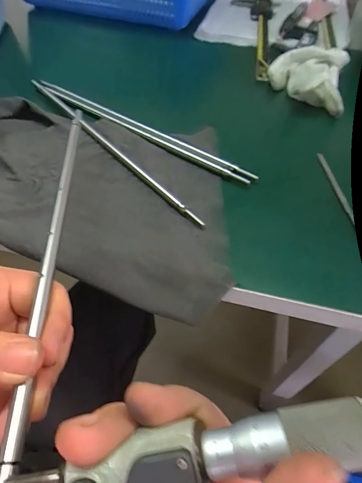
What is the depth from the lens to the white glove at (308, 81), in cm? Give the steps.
Opposite edges: (269, 65), (346, 65)
Actual size across the line of sight ≈ 9.2 cm
Apparent size = 346 - 269 = 77 px
Focal length ≈ 330 px
Distance = focal length · actual size / apparent size = 330 · 9.2 / 77 = 39.4 cm
